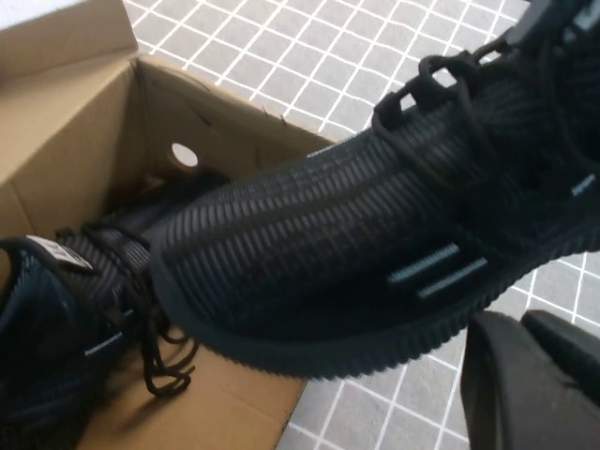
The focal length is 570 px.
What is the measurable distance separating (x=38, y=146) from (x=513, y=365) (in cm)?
34.5

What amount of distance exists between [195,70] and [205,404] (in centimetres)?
35.1

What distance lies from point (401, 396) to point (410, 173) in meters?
0.281

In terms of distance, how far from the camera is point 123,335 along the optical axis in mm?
365

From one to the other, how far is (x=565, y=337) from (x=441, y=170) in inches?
3.83

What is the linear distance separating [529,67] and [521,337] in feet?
0.394

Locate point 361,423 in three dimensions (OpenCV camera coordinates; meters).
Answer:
(0.047, 0.135, 0.415)

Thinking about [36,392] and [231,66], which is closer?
[36,392]

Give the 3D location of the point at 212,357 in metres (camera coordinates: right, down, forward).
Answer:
(-0.063, 0.089, 0.423)

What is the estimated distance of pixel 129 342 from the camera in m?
0.374

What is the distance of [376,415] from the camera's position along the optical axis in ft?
1.374

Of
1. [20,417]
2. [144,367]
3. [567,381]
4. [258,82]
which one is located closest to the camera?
[567,381]

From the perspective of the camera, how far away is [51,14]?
1.350 feet

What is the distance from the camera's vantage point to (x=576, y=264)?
0.508m

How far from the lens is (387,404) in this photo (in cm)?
42.4

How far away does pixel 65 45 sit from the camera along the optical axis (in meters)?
0.423

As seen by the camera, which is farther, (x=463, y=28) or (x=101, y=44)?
(x=463, y=28)

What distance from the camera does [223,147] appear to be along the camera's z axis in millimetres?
436

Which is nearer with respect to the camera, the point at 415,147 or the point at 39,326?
the point at 415,147

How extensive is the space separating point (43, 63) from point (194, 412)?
0.284 m

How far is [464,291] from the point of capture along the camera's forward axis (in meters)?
0.196

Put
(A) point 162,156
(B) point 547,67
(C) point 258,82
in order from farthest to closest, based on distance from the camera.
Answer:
1. (C) point 258,82
2. (A) point 162,156
3. (B) point 547,67

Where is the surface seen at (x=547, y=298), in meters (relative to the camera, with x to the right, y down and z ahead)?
(0.212, 0.052, 0.487)
